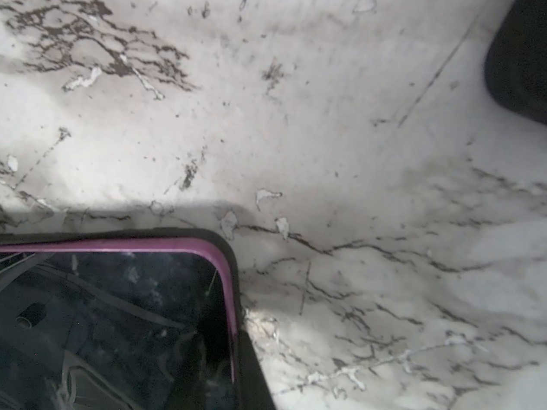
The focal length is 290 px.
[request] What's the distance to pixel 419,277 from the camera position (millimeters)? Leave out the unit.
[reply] 109
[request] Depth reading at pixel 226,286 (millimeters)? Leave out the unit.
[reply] 91
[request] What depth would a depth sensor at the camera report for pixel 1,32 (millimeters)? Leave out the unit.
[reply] 82
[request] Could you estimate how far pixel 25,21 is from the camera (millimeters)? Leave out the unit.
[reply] 82
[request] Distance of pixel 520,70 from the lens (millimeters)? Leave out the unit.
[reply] 86
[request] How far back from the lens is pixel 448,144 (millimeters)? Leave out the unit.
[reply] 98
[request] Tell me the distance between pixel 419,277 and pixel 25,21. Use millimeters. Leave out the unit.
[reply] 157
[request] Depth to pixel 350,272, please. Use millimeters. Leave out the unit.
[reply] 108
